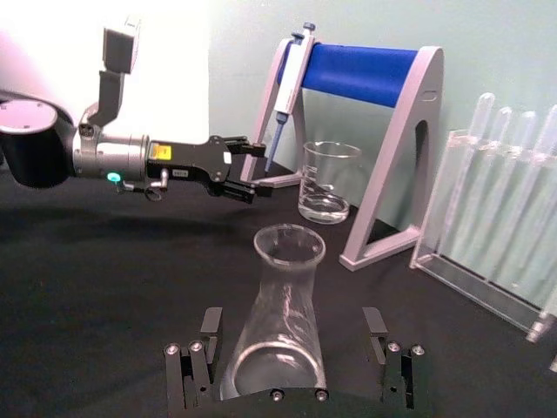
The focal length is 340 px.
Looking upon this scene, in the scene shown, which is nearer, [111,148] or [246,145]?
[111,148]

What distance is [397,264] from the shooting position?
47.6 cm

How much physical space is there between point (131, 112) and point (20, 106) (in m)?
0.731

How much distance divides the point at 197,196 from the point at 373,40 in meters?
0.395

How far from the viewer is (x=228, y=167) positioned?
0.414 m

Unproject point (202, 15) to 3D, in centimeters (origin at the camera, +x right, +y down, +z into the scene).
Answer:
(-21.9, -57.5, 100.7)

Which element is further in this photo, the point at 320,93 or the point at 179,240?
the point at 320,93

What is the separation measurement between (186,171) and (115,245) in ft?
0.494

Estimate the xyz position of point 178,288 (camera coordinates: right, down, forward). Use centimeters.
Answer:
(-11.0, 9.0, 38.7)

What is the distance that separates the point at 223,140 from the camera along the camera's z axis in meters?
0.447

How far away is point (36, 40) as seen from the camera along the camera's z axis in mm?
852

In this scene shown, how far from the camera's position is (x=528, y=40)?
37.9cm

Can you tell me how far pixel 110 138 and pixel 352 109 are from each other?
0.412 m

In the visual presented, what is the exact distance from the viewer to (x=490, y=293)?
42.2cm

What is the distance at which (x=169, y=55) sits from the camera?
3.328ft

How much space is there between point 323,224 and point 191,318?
29.0 cm

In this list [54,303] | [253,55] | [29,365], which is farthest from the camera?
[253,55]

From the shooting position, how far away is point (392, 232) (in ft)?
1.860

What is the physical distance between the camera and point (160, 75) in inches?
40.48

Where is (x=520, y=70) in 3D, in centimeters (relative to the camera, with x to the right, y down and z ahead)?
(28.0, -16.0, 39.1)

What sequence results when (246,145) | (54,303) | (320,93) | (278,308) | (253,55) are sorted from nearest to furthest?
(278,308), (54,303), (246,145), (320,93), (253,55)

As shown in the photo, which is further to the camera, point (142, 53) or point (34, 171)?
point (142, 53)

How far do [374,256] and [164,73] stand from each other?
2.872 feet
